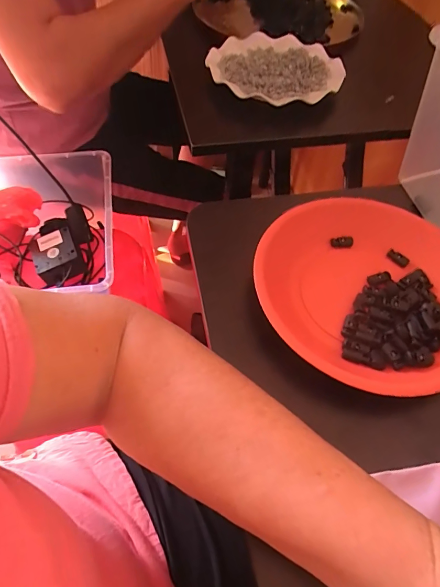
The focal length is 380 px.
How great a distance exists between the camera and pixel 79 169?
0.699 m

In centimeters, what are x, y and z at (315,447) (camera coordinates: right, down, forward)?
(5.0, 8.1, 19.7)

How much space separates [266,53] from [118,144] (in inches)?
23.71

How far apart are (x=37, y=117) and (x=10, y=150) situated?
0.302 feet

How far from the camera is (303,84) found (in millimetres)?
501

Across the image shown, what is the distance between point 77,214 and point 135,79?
46.4 centimetres

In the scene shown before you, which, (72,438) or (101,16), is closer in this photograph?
(72,438)

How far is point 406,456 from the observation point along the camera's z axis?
10.36 inches

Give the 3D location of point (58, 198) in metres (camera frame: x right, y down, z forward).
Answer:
(-0.303, -0.178, 0.709)

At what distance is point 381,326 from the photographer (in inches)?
12.21

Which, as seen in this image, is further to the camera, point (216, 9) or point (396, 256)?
point (216, 9)

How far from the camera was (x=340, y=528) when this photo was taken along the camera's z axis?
16.9 cm

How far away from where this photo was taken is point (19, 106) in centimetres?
62.6

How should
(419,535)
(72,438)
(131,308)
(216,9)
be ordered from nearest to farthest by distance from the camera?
(419,535) → (131,308) → (72,438) → (216,9)

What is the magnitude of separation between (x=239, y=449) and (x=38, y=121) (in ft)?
2.213

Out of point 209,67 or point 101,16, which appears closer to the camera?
point 101,16

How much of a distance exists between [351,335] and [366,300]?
4.0 centimetres

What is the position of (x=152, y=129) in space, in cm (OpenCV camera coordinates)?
(-19.1, -46.1, 106.3)

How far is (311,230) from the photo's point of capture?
36.6 centimetres

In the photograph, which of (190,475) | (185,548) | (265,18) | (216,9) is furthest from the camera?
(216,9)

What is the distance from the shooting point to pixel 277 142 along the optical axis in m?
0.479

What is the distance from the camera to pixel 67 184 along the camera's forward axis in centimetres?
74.1

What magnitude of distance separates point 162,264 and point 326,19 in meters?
0.869
